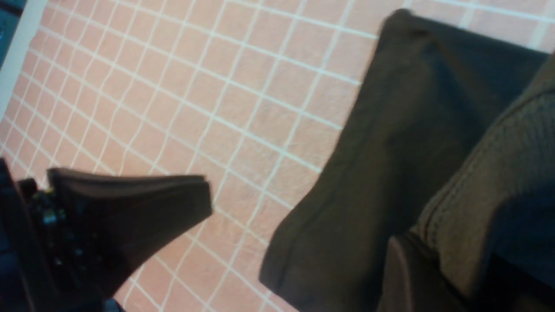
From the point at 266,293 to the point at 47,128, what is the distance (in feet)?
1.38

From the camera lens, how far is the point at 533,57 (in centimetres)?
25.3

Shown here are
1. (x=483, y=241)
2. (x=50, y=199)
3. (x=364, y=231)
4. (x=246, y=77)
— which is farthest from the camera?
(x=246, y=77)

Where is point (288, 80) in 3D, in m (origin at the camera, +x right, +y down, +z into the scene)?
(0.003, -0.076, 0.361)

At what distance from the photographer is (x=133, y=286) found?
1.371ft

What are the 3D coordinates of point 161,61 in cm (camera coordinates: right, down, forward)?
(-14.4, -11.8, 45.7)

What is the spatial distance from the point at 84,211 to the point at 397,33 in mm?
248

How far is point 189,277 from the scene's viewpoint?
38.2 cm

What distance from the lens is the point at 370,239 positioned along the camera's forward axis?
28.5 centimetres

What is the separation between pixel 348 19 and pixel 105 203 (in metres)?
0.25

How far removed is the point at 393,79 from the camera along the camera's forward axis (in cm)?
30.0

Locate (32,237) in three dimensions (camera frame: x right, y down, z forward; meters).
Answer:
(-0.101, 0.030, 0.157)

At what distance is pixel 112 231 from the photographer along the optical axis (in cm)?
18.5

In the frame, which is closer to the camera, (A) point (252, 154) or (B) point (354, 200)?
(B) point (354, 200)

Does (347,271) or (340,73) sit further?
(340,73)

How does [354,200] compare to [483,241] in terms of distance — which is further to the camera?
[354,200]

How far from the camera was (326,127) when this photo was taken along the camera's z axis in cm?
33.4

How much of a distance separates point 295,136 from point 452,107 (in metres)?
0.13

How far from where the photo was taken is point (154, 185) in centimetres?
20.2

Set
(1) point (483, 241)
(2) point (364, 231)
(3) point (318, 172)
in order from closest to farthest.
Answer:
(1) point (483, 241)
(2) point (364, 231)
(3) point (318, 172)

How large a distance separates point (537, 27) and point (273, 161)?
0.22 m

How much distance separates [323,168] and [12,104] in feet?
1.84

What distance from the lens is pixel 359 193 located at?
11.71 inches
